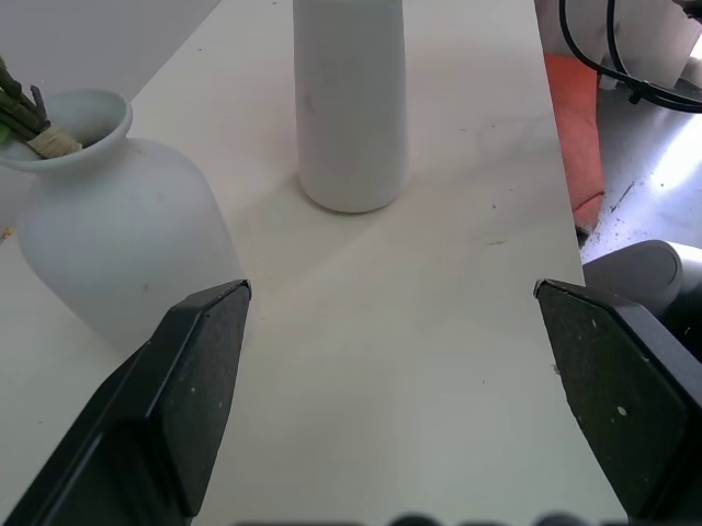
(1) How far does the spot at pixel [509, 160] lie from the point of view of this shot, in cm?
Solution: About 32 cm.
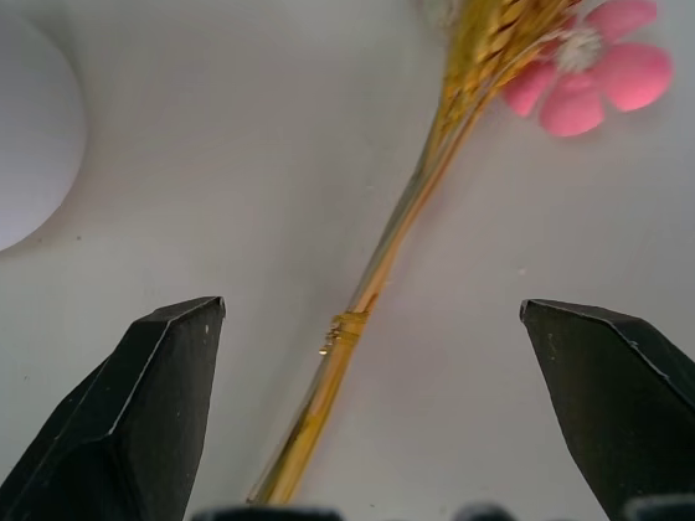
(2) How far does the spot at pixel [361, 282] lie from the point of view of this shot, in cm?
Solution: About 14 cm.
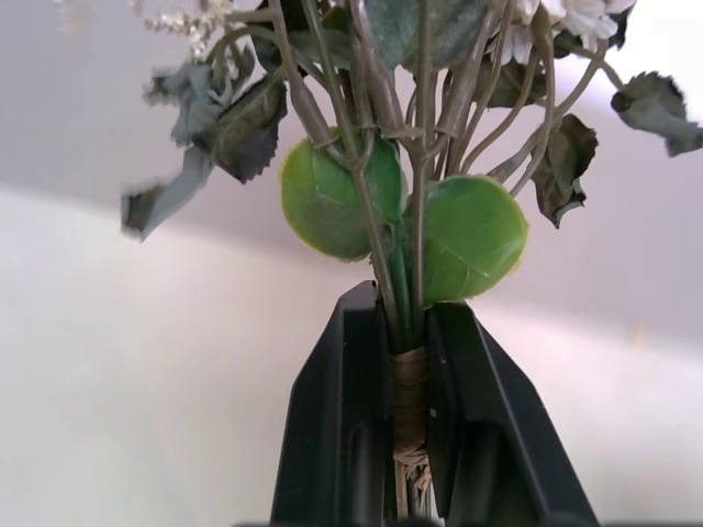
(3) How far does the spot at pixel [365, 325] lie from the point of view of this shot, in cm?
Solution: About 8 cm.
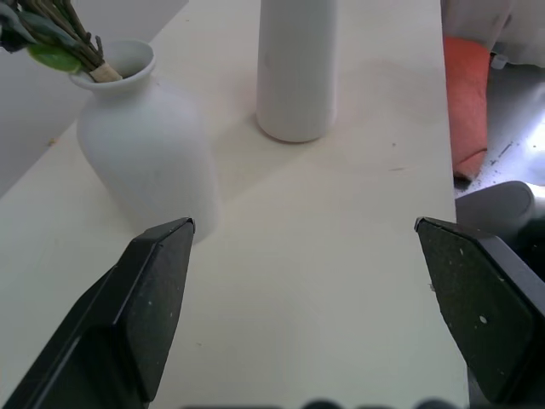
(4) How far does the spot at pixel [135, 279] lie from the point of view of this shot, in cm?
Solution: About 7 cm.
